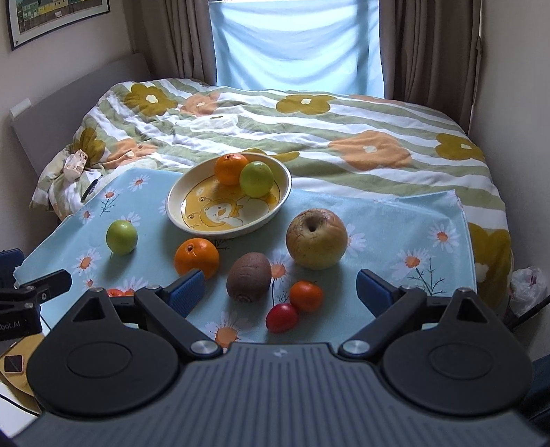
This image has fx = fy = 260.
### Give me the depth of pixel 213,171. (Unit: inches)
about 18.2in

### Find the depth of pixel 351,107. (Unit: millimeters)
about 1038mm

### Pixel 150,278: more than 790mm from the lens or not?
no

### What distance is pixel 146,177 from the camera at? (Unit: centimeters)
about 50.8cm

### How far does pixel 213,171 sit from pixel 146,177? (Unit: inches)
about 6.8in

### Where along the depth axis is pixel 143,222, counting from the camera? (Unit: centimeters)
about 40.6cm

